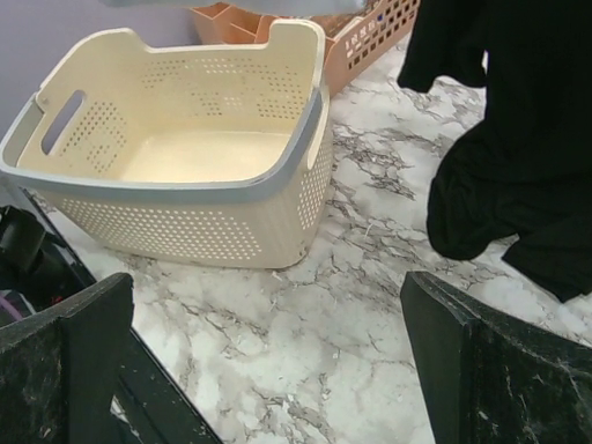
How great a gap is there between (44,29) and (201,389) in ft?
2.012

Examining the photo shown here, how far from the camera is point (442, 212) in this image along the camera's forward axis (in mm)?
569

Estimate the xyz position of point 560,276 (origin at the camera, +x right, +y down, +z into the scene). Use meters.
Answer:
(0.292, 0.061, 0.504)

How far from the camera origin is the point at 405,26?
797 millimetres

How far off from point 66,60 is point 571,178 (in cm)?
65.7

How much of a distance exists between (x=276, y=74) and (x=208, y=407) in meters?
0.433

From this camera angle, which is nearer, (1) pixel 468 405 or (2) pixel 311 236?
(1) pixel 468 405

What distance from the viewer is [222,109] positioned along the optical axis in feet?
2.344

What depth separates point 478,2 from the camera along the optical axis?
16.89 inches

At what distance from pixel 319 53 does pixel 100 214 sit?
320mm

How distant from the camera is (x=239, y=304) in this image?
576 millimetres

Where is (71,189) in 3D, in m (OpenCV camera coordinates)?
(-0.242, -0.035, 0.484)

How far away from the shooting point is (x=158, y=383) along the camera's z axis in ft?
1.769

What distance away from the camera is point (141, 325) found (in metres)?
0.586

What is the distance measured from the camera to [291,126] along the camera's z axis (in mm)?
701

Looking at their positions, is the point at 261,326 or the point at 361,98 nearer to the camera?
the point at 261,326

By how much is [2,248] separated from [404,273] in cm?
47.2

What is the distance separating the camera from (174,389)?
53.2cm

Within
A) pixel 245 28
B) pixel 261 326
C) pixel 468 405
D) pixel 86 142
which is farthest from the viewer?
pixel 245 28

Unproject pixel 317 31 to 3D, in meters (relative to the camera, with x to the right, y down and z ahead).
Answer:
(0.025, -0.222, 0.530)

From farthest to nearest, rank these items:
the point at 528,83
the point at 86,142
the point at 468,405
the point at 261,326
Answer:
1. the point at 86,142
2. the point at 261,326
3. the point at 528,83
4. the point at 468,405

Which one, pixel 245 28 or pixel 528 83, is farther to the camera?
pixel 245 28

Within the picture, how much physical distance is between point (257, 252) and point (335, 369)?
16.1 cm
